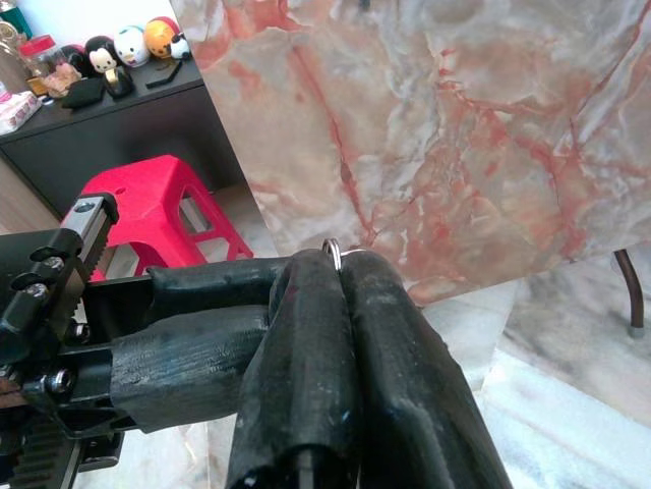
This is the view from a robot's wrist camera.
Pixel (92, 428) is at a depth of 10 cm.
Looking at pixel (239, 335) and pixel (214, 83), the camera sits closer to pixel (239, 335).
The depth of pixel (600, 252) is 76 cm.
Pixel (28, 179) is at a depth of 122 cm.
Pixel (57, 100) lies at roughly 126 cm from the camera.
The range from the camera to pixel (20, 41) is 125 cm.
The direct distance between pixel (28, 179) and pixel (20, 41) works out to 42 cm.
